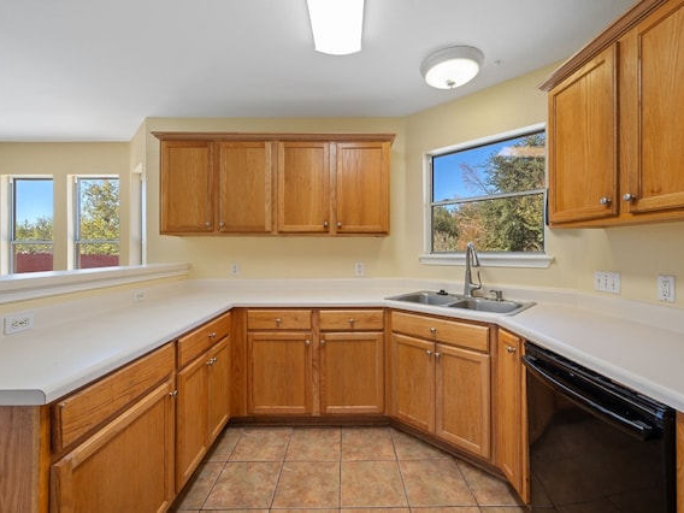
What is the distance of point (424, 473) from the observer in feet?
5.94

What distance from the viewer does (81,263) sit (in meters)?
3.82

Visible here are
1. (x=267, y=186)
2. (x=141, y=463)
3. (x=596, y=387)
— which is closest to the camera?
(x=596, y=387)

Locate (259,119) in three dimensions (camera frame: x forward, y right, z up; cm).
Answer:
(289, -75, 123)

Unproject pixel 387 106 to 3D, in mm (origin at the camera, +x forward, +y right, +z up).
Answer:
(2686, 378, 1256)

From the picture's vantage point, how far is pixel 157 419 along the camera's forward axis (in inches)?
52.7

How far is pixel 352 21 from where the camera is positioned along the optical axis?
165 cm

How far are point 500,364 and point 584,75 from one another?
144 centimetres

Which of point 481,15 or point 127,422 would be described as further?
point 481,15

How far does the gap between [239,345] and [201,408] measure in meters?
0.52

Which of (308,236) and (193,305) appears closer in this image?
(193,305)

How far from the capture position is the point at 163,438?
4.53 feet

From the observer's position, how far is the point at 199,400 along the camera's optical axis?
173 centimetres

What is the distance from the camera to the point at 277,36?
1.86 metres

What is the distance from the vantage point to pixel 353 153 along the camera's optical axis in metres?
2.57

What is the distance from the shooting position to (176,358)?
150 centimetres

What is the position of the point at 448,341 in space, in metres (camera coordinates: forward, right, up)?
(1.91, 0.64, -0.51)

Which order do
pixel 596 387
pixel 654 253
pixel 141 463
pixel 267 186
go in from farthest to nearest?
pixel 267 186, pixel 654 253, pixel 141 463, pixel 596 387

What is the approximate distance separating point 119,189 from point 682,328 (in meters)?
4.74

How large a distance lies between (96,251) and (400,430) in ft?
12.8

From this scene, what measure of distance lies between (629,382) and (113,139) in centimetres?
460

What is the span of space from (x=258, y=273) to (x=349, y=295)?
2.95ft

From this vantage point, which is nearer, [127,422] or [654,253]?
[127,422]
